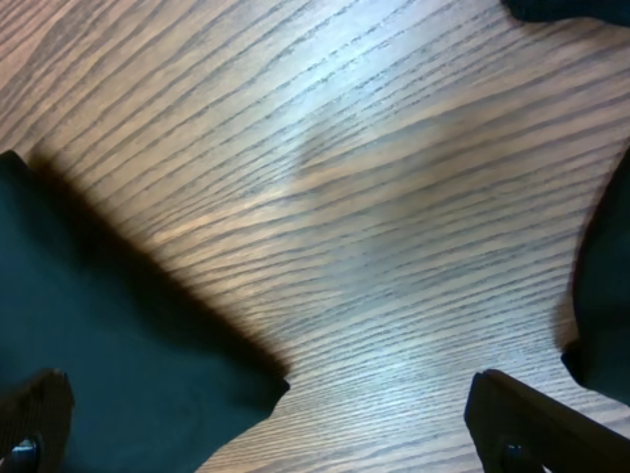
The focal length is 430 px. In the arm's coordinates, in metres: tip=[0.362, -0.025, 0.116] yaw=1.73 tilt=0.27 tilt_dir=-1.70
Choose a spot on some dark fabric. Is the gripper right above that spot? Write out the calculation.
Dark fabric: at (41, 297)
Spot straight below the gripper: (336, 220)
Offset right in the picture ≈ -0.148 m
Offset up in the picture ≈ -0.044 m
Picture right, in the arm's axes = (cos(yaw), sin(yaw)) = (cos(1.73), sin(1.73)) = (-0.159, 0.987)
Picture up, in the arm's axes = (-sin(yaw), cos(yaw)) = (-0.987, -0.159)
Move = offset right × picture right + offset up × picture up = -0.148 × (-0.159, 0.987) + (-0.044) × (-0.987, -0.159) = (0.067, -0.139) m
Goal = tip + move = (0.362, -0.025) + (0.067, -0.139) = (0.429, -0.164) m
Length of the move = √(0.067² + (-0.139)²) = 0.154 m
Lined up (within 0.02 m)? 0.154 ≥ 0.02, so no
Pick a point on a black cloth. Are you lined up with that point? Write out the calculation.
Black cloth: at (628, 360)
Spot straight below the gripper: (336, 220)
Offset right in the picture ≈ 0.127 m
Offset up in the picture ≈ -0.045 m
Picture right, in the arm's axes = (cos(yaw), sin(yaw)) = (cos(1.73), sin(1.73)) = (-0.159, 0.987)
Picture up, in the arm's axes = (-sin(yaw), cos(yaw)) = (-0.987, -0.159)
Move = offset right × picture right + offset up × picture up = 0.127 × (-0.159, 0.987) + (-0.045) × (-0.987, -0.159) = (0.024, 0.133) m
Goal = tip + move = (0.362, -0.025) + (0.024, 0.133) = (0.386, 0.108) m
Length of the move = √(0.024² + 0.133²) = 0.135 m
Lined up (within 0.02 m)? 0.135 ≥ 0.02, so no
